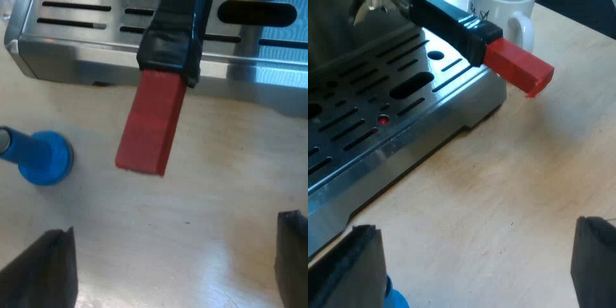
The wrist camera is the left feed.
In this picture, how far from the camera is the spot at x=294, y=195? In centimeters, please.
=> 30.5 centimeters
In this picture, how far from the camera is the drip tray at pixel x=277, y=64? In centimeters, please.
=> 27.5 centimeters
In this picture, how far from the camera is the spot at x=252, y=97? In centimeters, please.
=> 30.1 centimeters
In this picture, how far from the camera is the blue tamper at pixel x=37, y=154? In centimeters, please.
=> 34.0 centimeters
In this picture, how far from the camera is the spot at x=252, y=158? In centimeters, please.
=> 32.1 centimeters
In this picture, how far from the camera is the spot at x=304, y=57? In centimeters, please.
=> 26.9 centimeters
